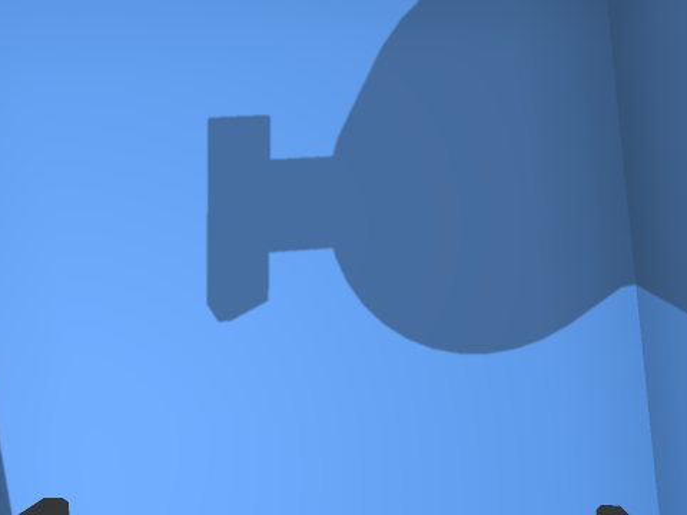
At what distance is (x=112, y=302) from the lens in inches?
8.32

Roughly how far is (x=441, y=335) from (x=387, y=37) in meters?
0.104

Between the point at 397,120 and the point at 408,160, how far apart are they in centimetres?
1.4

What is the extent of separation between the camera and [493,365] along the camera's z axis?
0.229 meters

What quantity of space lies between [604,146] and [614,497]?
13.1 cm

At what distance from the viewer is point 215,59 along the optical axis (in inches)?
8.34

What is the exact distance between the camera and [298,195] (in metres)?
0.217

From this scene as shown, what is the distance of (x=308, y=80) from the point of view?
216mm

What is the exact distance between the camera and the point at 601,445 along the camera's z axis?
0.236 metres

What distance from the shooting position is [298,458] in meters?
0.221

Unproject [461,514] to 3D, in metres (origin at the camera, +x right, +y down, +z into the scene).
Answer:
(0.043, 0.092, 0.230)

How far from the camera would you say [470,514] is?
231 mm

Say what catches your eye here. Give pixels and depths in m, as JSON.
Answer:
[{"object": "bin", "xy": [344, 259], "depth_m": 0.220}]

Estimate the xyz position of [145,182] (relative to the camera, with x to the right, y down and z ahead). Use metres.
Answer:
(-0.064, -0.024, 0.211)

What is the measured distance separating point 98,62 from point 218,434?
0.413ft
